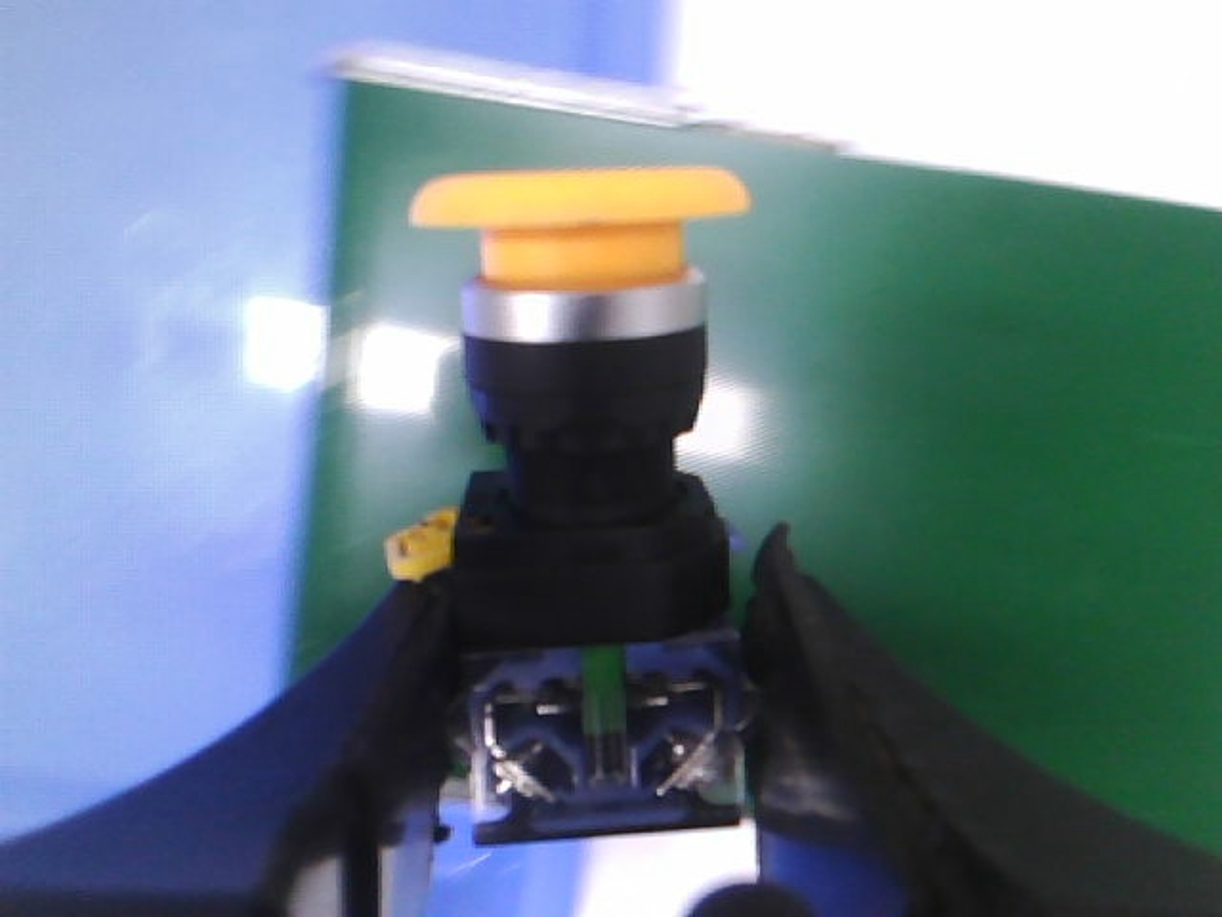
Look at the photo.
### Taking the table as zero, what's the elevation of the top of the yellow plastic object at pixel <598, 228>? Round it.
It reaches 10 cm.

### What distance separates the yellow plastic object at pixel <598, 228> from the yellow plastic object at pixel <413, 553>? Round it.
The distance is about 5 cm.

